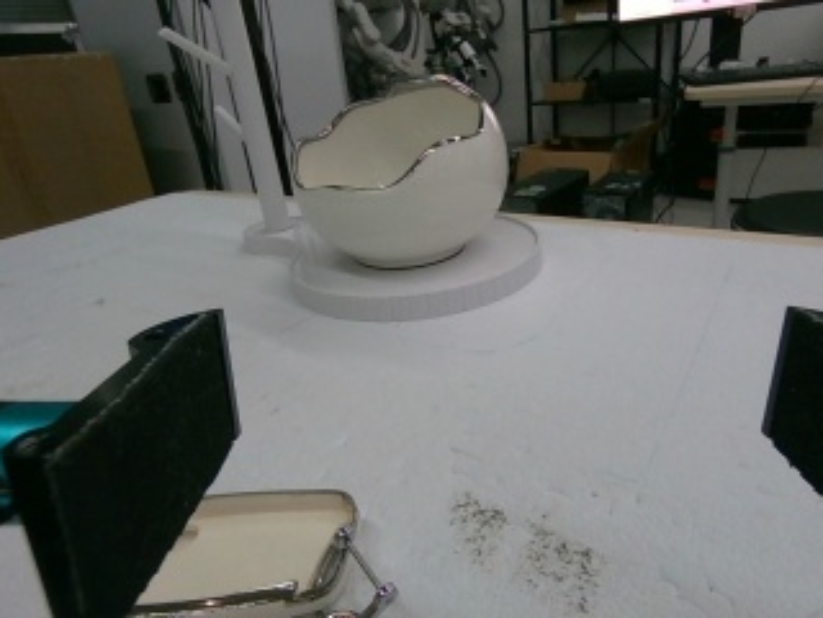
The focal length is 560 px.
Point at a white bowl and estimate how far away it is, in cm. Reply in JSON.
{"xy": [381, 145], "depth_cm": 38.7}
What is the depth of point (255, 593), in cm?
15.7
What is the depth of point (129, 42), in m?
2.104
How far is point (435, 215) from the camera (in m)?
0.308
